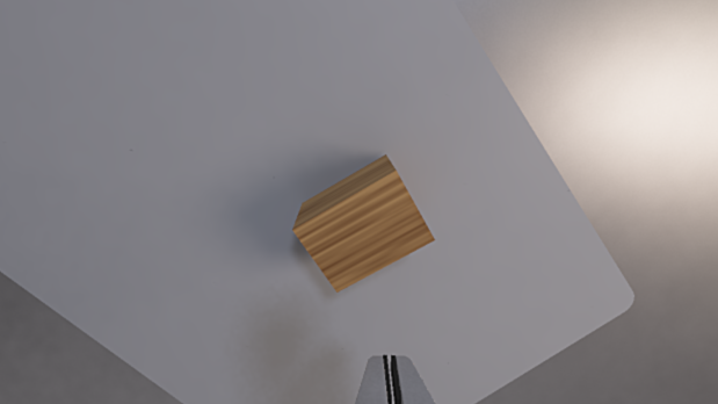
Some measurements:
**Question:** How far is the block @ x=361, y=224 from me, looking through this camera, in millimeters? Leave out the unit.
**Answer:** 143

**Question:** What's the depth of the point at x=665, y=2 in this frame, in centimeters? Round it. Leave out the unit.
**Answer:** 16

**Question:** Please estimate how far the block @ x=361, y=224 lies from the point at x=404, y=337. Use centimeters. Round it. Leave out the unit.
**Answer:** 10

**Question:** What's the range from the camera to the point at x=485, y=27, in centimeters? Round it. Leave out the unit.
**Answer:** 16

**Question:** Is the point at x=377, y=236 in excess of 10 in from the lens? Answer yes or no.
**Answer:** No

